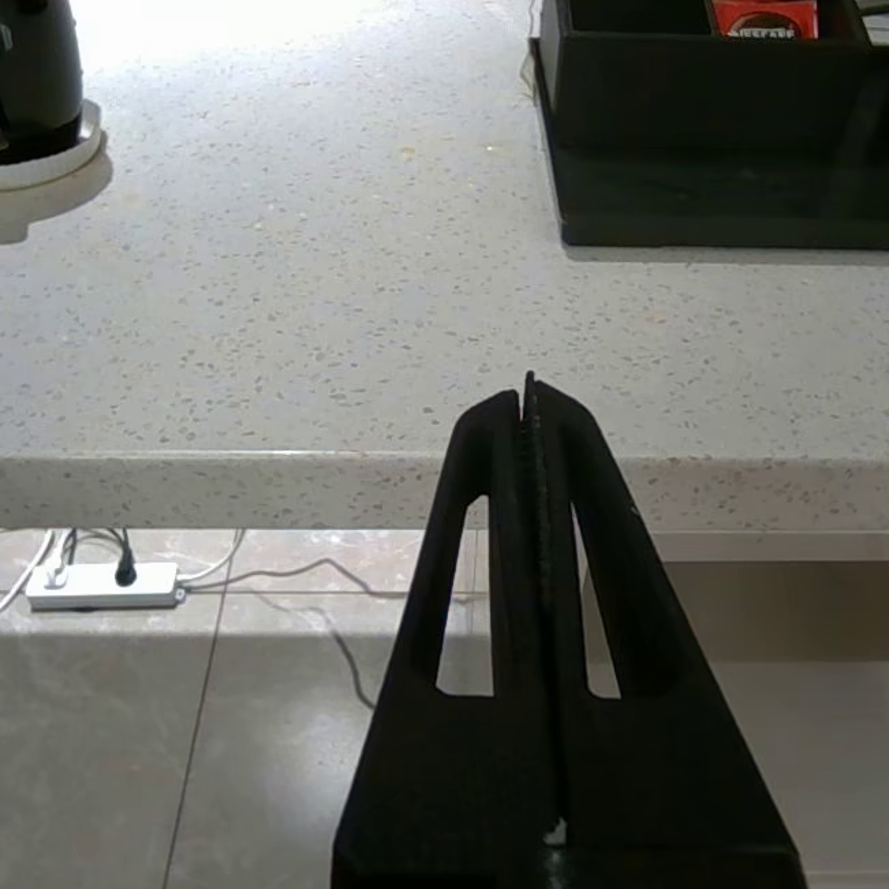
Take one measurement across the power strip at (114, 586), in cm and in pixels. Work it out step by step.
True size ~ 22.3 cm
Opposite edges: (25, 588), (178, 585)
Size in the image = sqrt((178 - 25)**2 + (588 - 585)**2) = 153 px
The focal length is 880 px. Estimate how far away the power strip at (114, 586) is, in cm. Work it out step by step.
Distance = focal length * true size / size in the image = 880 * 22.3 / 153 = 128.3 cm
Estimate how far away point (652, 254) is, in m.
0.391
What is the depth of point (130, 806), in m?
1.072
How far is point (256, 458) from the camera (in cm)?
29.3
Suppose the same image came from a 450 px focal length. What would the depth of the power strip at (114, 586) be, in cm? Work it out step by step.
Distance = focal length * true size / size in the image = 450 * 22.3 / 153 = 65.6 cm
